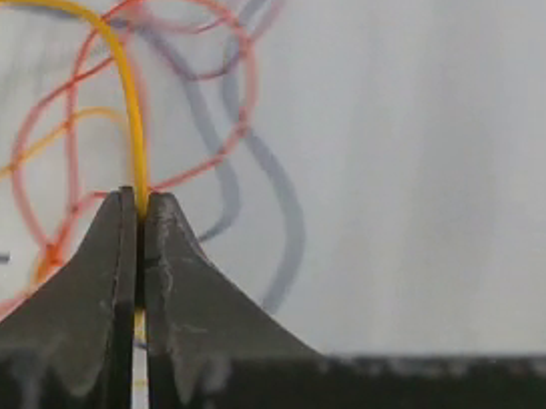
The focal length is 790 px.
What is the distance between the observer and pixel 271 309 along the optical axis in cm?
36.0

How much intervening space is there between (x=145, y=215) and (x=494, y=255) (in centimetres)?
35.7

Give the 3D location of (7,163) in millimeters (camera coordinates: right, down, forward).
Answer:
(-93, -14, 264)

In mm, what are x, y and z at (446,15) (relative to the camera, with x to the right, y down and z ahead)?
(84, -93, 392)

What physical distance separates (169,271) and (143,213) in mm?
30

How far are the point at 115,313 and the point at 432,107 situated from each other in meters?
0.33

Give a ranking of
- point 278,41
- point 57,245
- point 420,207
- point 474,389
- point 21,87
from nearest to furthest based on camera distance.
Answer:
point 474,389 < point 21,87 < point 57,245 < point 278,41 < point 420,207

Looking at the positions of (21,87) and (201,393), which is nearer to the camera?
(201,393)

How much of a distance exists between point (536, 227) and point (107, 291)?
41.6 cm

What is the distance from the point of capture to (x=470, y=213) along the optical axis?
43.5 centimetres

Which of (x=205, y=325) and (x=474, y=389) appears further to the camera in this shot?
(x=205, y=325)

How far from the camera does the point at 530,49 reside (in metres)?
0.44

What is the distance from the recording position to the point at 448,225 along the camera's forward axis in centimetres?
42.6

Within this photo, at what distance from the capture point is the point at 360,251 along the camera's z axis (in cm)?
38.8

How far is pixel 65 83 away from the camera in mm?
271

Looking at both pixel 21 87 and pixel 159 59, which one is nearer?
pixel 21 87

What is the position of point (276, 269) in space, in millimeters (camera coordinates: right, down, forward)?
(0, 28, 356)

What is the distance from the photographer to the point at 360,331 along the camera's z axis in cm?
40.0

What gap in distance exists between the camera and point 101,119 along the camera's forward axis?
28.4 cm

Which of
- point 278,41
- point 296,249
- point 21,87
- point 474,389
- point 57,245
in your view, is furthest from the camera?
point 296,249

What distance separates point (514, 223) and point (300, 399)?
0.45 m

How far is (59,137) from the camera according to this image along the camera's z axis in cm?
27.4

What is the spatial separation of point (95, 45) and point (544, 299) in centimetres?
33.2
